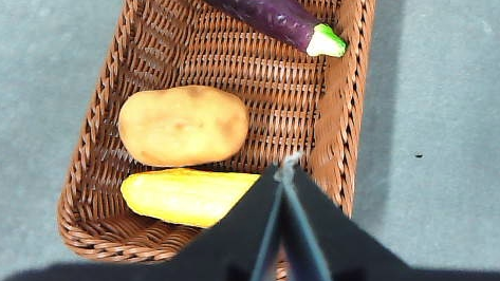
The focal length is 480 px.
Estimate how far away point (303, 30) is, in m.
0.354
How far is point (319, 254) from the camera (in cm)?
8.4
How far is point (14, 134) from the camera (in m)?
0.411
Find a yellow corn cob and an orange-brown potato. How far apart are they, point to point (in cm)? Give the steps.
Yellow corn cob: pixel (188, 197), depth: about 32.0 cm
Orange-brown potato: pixel (190, 125), depth: about 31.9 cm
Offset across the image: about 4.8 cm
Depth offset = 32.0 - 31.9 = 0.1 cm
Straight-line distance = sqrt(offset across the image^2 + depth offset^2) = sqrt(4.8^2 + 0.1^2) = 4.8 cm
